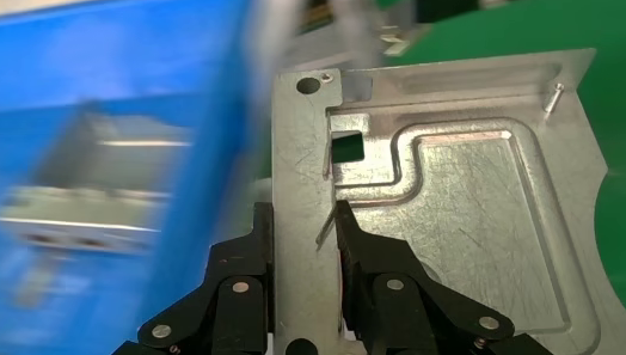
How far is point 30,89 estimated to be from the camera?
39.4cm

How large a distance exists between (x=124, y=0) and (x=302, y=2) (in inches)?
6.30

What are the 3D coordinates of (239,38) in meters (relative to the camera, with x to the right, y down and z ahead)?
(-0.042, -0.078, 0.295)

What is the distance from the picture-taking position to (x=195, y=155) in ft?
0.787

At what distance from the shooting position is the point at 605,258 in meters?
0.471

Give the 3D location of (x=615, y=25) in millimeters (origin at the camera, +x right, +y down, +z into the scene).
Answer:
(367, -184, 675)

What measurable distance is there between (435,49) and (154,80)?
1.657 feet

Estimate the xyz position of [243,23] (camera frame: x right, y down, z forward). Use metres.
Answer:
(-0.041, -0.088, 0.301)

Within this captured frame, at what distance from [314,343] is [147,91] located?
29.2 cm

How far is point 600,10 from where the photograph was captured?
705 millimetres

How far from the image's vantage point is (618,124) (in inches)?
22.38

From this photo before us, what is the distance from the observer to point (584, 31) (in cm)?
68.6

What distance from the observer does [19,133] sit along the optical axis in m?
0.389

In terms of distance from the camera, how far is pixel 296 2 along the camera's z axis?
1.413 ft

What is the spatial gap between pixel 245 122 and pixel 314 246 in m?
0.169

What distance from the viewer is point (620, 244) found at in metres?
0.476
